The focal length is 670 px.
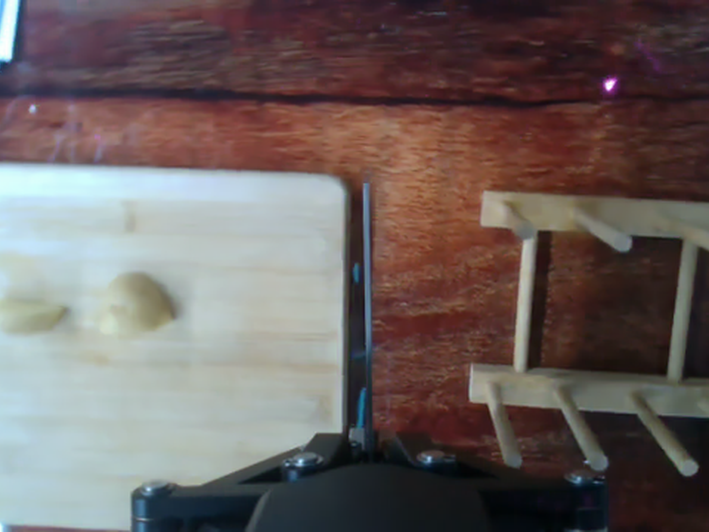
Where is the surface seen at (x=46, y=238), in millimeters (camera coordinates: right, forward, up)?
(-188, 418, 17)

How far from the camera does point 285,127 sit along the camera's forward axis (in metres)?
0.41

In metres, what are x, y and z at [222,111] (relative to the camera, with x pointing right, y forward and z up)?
(-0.081, 0.413, 0.095)

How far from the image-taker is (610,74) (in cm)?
39.0

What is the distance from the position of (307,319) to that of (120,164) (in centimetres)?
15.2

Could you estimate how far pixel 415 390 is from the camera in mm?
435

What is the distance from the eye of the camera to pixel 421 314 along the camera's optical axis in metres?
0.42

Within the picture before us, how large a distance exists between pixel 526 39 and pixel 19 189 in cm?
31.8

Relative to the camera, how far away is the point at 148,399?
1.417 feet

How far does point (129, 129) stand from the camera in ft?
1.38

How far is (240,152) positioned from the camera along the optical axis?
16.41 inches

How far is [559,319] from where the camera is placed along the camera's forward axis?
0.42 metres

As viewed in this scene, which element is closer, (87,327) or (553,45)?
(553,45)

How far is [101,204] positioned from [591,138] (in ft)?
0.98

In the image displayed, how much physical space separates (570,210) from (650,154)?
2.39 inches

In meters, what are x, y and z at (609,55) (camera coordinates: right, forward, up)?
(0.150, 0.388, 0.124)

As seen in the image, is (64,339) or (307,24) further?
(64,339)

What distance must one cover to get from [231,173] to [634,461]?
317 millimetres

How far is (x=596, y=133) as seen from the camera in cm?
39.7

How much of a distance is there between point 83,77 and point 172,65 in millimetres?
56
